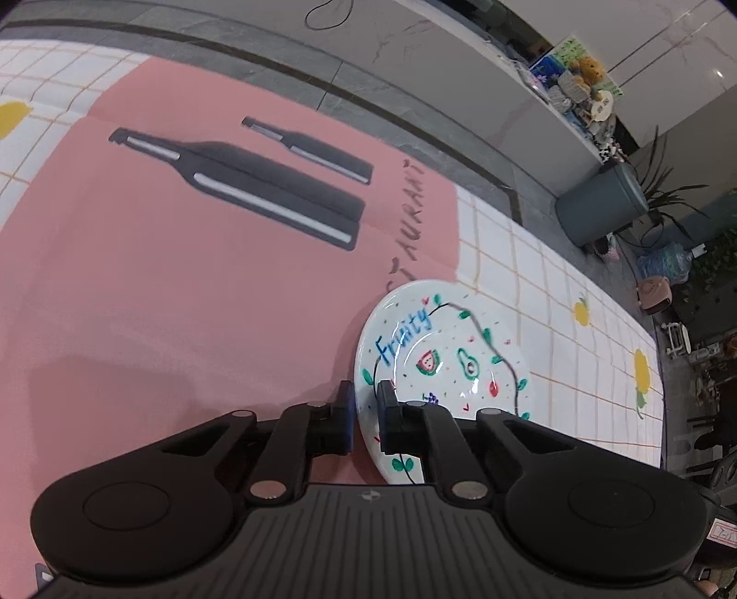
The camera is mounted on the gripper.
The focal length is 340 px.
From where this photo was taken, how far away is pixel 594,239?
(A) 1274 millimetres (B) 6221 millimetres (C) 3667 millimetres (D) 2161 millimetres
(A) 1274 millimetres

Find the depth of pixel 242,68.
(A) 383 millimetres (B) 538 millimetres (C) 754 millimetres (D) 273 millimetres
(C) 754 millimetres

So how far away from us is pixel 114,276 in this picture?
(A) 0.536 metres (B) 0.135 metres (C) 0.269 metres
(B) 0.135 metres

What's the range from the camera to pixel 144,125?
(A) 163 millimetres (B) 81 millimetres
(A) 163 millimetres

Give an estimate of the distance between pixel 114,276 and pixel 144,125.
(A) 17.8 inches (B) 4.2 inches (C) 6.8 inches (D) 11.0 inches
(B) 4.2 inches

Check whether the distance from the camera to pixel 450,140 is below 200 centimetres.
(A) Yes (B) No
(A) Yes

